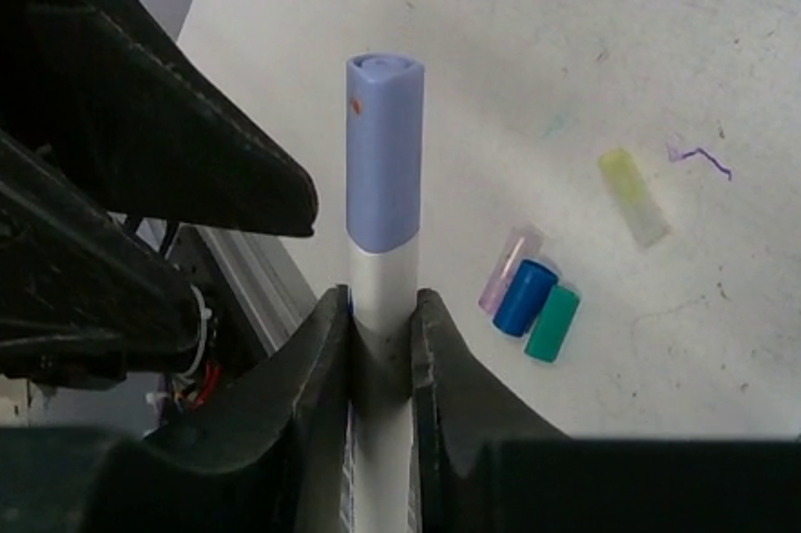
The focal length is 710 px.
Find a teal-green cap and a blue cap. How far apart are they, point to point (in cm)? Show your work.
Teal-green cap: pixel (553, 321), depth ≈ 29.2 cm
Blue cap: pixel (533, 281), depth ≈ 29.7 cm
Difference in the image plane ≈ 1.8 cm
Depth difference = 29.7 - 29.2 = 0.5 cm
Distance = sqrt(difference in the image plane^2 + depth difference^2) = sqrt(1.8^2 + 0.5^2) = 1.9 cm
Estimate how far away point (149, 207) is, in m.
0.18
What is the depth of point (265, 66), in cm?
52.8
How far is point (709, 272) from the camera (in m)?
0.25
